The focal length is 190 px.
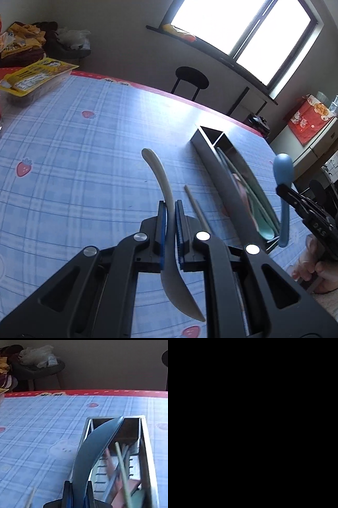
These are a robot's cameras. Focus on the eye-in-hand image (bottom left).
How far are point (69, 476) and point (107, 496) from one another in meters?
0.068

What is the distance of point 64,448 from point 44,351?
0.886m

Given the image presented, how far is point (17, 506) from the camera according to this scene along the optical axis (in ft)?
0.750

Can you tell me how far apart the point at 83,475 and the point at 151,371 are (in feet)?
3.807

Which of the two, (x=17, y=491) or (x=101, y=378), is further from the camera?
(x=101, y=378)

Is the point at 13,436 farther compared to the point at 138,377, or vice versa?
the point at 138,377

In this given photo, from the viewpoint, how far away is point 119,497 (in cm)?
21.2

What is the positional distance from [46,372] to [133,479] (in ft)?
3.104

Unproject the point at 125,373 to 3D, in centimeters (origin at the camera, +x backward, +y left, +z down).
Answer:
(-118.4, -26.4, -32.5)

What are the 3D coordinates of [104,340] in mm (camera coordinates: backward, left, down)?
(-1119, -133, -521)

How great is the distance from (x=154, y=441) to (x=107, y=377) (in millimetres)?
975

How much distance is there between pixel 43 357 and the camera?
1050 mm

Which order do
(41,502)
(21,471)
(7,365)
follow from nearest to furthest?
1. (41,502)
2. (21,471)
3. (7,365)

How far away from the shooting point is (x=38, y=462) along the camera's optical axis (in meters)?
0.302

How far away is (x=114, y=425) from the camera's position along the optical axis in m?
0.118

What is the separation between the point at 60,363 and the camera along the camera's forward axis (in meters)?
1.144

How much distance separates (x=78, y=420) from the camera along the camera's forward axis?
16.06 inches

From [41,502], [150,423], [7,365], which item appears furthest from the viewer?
[7,365]

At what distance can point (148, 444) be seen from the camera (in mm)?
243

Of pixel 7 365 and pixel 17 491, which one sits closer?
pixel 17 491

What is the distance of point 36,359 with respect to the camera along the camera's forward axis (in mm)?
1052

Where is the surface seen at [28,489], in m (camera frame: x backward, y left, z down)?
(-0.253, 0.079, 0.093)
